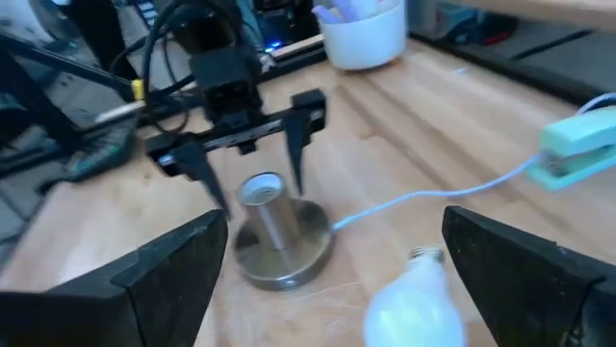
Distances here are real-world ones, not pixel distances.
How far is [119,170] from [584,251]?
2.068 feet

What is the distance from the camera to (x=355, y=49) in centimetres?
52.1

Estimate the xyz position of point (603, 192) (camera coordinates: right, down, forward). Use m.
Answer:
(0.256, 0.016, 0.264)

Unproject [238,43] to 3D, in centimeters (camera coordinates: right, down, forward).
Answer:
(-6.1, -11.7, 27.7)

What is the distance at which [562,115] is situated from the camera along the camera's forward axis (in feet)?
1.193

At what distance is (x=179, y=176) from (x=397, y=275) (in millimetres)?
359

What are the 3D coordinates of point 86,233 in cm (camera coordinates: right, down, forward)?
(-30.0, 8.1, 41.8)

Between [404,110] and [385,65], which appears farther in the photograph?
[385,65]

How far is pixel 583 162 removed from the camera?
0.281m

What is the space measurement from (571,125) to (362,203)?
7.79 inches

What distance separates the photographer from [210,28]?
0.267 meters

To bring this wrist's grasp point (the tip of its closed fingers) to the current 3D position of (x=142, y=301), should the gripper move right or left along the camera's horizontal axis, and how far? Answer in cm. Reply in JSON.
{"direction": "left", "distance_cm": 4.2}

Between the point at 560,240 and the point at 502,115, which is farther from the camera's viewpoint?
the point at 502,115

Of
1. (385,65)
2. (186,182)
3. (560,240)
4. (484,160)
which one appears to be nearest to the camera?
(560,240)

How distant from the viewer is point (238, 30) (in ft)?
0.915

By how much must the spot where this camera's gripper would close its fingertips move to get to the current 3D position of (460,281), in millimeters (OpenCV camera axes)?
(107, 63, 124)

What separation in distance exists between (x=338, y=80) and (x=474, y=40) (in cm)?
25.9

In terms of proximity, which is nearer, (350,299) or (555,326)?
(555,326)

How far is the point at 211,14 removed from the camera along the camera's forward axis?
263mm

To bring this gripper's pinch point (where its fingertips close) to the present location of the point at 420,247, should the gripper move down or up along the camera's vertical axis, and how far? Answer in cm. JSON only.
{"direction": "down", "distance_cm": 4.5}

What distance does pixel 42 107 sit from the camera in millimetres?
593

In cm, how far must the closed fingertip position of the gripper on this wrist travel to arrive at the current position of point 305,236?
18.5

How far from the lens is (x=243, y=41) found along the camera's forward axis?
282 mm

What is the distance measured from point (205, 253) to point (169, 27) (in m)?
0.242

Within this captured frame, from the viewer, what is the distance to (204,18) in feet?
0.857

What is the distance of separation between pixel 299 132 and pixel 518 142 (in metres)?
0.248

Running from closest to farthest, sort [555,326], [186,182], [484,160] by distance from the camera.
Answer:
1. [555,326]
2. [484,160]
3. [186,182]
